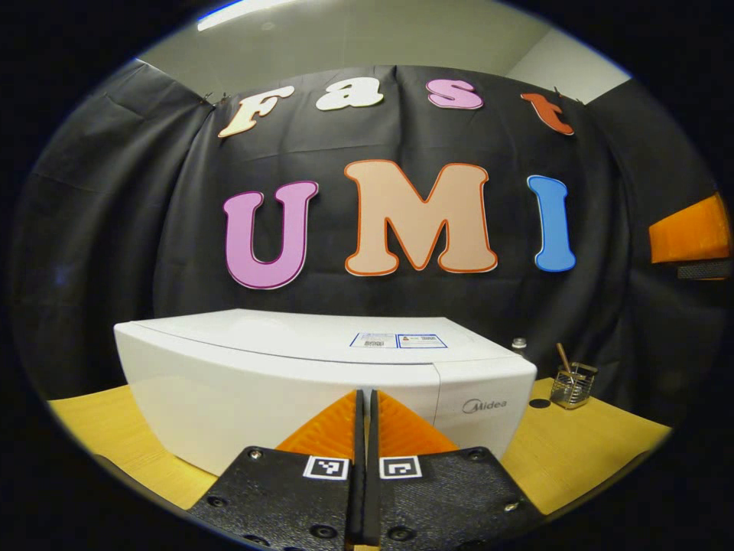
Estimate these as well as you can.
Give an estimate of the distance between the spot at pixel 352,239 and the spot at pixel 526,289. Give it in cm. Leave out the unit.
44.3
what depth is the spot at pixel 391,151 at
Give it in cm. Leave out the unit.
54.7
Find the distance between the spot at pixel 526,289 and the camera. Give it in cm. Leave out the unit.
50.8
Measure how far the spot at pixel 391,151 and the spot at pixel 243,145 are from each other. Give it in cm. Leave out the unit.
50.9
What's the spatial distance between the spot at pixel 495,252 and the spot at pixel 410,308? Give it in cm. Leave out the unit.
24.6
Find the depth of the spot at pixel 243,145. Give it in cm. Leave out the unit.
64.2
